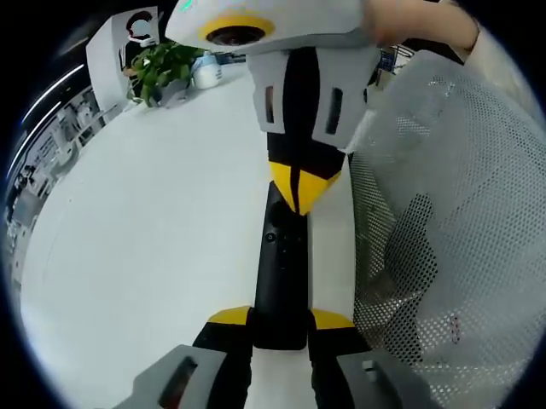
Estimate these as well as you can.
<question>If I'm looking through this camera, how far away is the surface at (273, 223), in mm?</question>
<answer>155 millimeters.</answer>
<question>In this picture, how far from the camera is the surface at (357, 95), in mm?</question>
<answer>69 millimeters.</answer>
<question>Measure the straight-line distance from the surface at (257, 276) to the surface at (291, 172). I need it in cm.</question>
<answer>8.5 centimeters.</answer>
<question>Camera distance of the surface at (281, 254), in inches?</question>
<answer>5.5 inches.</answer>
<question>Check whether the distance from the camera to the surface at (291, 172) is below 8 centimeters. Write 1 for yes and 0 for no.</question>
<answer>0</answer>
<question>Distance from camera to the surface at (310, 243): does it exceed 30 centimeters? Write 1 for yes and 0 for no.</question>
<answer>0</answer>
